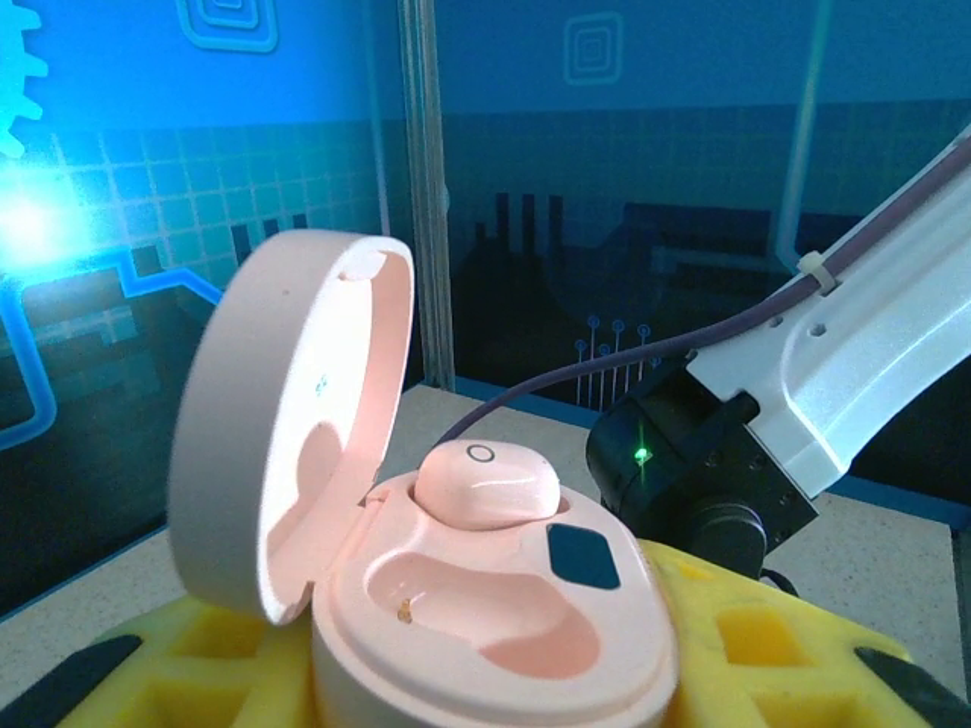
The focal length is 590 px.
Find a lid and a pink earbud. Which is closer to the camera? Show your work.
Lid: pixel (251, 501), depth ≈ 4.8 cm
Pink earbud: pixel (477, 484), depth ≈ 8.0 cm
Comparison: 4.8 < 8.0
Closer: lid
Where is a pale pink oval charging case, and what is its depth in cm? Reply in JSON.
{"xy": [534, 622], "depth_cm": 6.2}
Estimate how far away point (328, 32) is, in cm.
72.1
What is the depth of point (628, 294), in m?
0.787
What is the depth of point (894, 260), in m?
0.210
